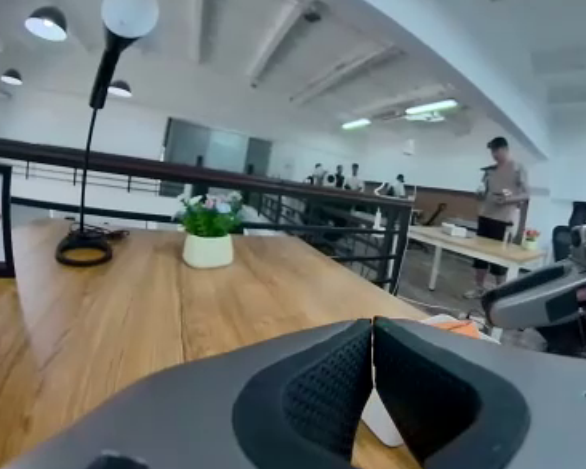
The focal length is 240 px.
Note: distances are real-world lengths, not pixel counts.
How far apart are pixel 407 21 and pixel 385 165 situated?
4398 mm

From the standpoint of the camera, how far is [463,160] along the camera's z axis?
3.82 meters

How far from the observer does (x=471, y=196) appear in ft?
12.21

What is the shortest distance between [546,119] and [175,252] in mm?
4911

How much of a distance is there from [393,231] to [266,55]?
4.74 meters

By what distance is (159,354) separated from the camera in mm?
330

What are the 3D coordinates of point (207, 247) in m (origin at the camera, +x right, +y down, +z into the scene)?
(-0.221, 0.035, 0.647)

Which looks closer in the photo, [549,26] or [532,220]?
[549,26]

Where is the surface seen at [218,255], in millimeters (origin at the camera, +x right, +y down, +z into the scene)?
(-197, 56, 667)

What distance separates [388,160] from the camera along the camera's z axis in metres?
5.21

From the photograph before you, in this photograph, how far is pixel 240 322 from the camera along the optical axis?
0.44 m

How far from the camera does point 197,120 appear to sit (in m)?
5.57

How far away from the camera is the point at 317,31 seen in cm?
324.8

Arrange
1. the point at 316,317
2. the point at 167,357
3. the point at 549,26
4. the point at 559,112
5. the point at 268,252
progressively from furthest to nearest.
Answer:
1. the point at 559,112
2. the point at 549,26
3. the point at 268,252
4. the point at 316,317
5. the point at 167,357

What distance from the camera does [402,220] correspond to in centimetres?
160.0

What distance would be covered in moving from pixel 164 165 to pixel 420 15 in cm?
192.1

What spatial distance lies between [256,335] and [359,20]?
1.83 meters

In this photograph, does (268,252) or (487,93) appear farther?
(487,93)

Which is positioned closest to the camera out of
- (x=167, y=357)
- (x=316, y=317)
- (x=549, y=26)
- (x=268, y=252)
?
(x=167, y=357)

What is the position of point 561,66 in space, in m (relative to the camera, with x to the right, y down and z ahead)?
(3.657, -2.353, 1.549)

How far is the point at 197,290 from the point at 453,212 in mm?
4844

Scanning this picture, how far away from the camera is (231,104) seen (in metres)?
5.68

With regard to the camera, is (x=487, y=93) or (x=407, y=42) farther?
(x=487, y=93)
